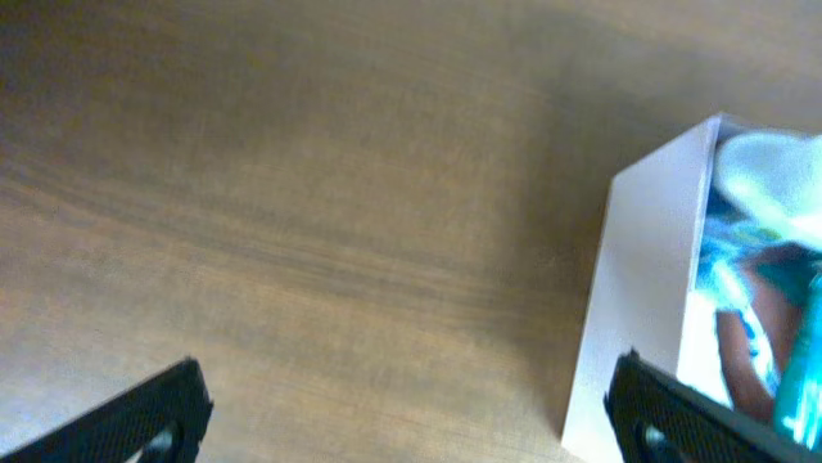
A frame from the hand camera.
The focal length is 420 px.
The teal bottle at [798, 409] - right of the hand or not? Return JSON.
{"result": true}

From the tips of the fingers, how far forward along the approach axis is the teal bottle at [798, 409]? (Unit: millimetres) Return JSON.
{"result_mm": 101}

